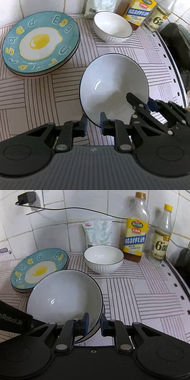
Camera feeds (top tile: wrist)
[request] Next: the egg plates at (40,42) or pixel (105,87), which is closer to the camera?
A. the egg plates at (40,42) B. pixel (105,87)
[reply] B.
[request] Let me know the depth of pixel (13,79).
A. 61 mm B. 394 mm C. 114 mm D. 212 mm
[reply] D.
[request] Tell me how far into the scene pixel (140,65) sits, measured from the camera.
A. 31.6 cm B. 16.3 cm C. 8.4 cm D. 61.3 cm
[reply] A.
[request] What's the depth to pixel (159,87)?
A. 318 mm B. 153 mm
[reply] A.
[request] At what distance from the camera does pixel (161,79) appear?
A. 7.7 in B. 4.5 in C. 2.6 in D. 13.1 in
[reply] D.
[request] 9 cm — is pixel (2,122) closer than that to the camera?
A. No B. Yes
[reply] A.
